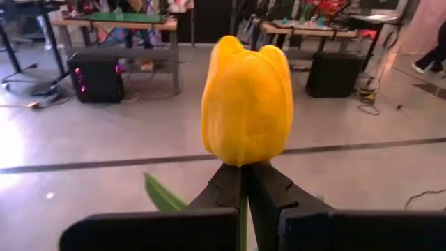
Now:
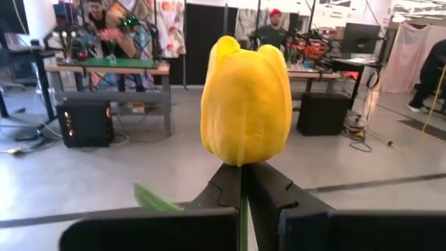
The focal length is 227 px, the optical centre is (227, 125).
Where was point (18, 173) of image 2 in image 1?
[38, 125]
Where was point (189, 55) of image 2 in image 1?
[198, 10]
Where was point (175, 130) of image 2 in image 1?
[183, 88]
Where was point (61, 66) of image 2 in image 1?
[68, 20]
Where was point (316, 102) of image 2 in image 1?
[328, 62]
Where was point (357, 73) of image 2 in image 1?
[375, 32]
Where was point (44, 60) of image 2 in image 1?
[50, 13]
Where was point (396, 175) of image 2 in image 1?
[401, 138]
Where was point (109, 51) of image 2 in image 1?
[115, 5]
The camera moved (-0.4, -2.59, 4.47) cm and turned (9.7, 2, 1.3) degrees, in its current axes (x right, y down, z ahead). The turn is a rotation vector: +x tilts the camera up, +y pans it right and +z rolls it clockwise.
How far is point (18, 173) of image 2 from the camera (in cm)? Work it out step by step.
Match in image 1: (38, 125)
Lens distortion: small
Without the rotation = (38, 125) rotated by (-9.7, -2, -1.3) degrees = (21, 169)
Disparity in y = 169 - 173 = -4 px, too small to triangulate
Depth by eye ≈ 206.2 cm
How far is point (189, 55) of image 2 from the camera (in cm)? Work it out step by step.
Match in image 1: (198, 10)
Lens distortion: small
Without the rotation = (198, 10) rotated by (-9.7, -2, -1.3) degrees = (190, 55)
Disparity in x = 190 - 189 = 1 px, too small to triangulate
Depth by eye ≈ 504.9 cm
